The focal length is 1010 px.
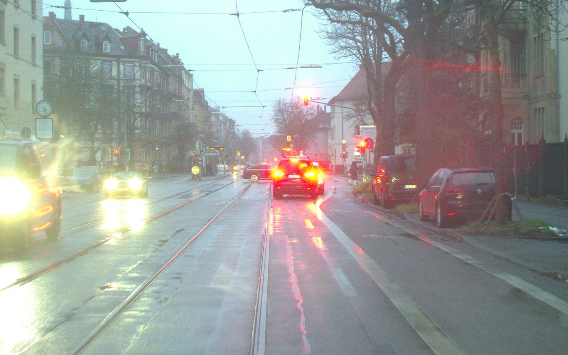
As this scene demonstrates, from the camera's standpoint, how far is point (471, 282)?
1307 cm

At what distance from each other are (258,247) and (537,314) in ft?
26.5

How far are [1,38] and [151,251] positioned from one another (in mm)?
45381

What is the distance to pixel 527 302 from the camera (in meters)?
11.2

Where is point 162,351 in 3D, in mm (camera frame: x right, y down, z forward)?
(-953, 1407, 8091)

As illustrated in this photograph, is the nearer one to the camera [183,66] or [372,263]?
[372,263]

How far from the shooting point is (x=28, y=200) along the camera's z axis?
57.1ft

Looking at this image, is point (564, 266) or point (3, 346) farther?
point (564, 266)

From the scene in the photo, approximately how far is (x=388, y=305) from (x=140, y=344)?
129 inches

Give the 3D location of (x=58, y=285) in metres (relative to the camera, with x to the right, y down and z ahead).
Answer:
(-2.73, 1.36, 12.40)

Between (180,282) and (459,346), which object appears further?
(180,282)

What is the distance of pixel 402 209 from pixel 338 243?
16.5 meters

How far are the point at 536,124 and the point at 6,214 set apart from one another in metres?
45.5

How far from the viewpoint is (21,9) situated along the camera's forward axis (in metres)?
67.4

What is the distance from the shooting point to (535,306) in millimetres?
11121

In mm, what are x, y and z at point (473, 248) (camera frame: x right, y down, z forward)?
(3533, 1374, 18759)

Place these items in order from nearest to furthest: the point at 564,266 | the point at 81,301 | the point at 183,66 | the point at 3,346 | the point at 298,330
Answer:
the point at 3,346
the point at 298,330
the point at 81,301
the point at 564,266
the point at 183,66

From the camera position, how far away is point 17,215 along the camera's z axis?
17.1 metres

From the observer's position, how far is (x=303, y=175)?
4266 centimetres

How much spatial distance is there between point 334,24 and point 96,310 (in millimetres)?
41877

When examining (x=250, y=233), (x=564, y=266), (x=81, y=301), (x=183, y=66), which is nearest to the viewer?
(x=81, y=301)

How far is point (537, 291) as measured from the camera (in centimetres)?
1227

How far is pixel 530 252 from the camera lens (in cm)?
1771
